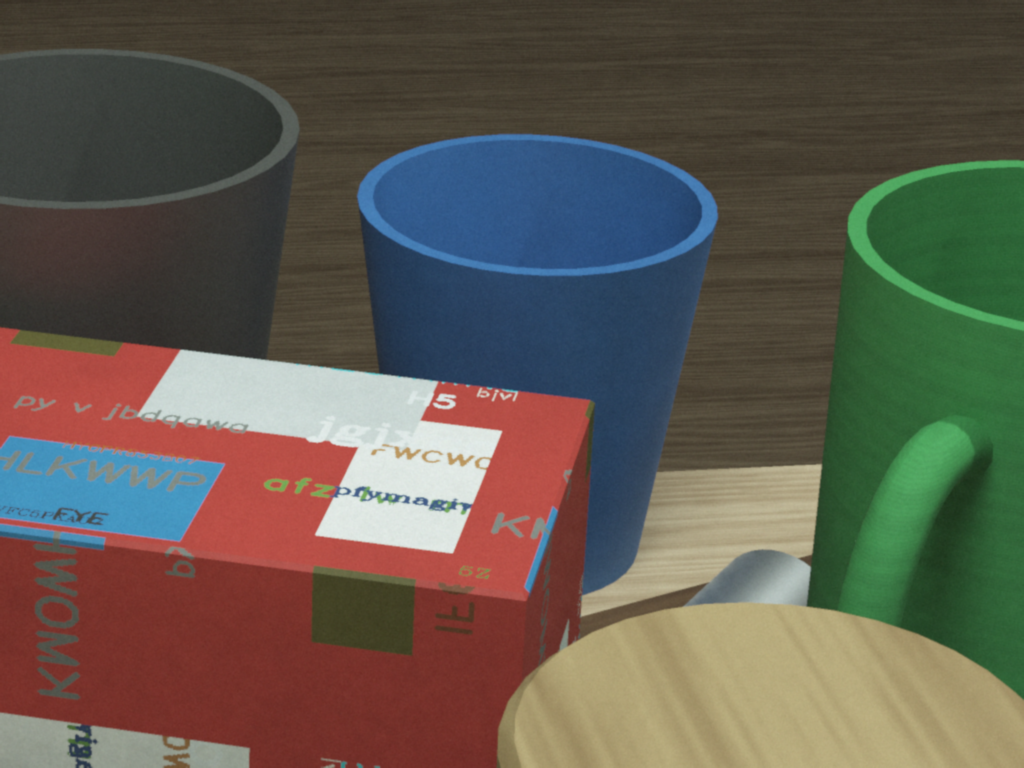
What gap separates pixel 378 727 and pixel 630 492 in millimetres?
146

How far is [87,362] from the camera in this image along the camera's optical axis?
48.6 cm

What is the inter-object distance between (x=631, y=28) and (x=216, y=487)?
9.128 ft

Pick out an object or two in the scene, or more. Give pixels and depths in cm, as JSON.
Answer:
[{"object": "cup", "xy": [546, 313], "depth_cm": 54.0}]

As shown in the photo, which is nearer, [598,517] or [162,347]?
[162,347]

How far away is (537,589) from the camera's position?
43.6 centimetres

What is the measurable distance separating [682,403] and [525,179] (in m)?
1.782

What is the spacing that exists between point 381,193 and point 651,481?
80 millimetres

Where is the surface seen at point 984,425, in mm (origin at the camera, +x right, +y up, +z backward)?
(73, -6, -445)

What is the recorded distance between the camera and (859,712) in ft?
1.202

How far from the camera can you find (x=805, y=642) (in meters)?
0.381

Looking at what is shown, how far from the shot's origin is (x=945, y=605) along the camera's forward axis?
46.1 centimetres

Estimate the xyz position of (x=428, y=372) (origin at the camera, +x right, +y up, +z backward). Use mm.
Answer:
(-16, 2, -556)

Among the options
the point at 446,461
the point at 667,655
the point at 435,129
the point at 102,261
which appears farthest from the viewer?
the point at 435,129

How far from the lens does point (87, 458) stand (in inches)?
17.94

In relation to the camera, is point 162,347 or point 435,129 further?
point 435,129

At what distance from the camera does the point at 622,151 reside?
1.942ft

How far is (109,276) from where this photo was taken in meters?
0.501
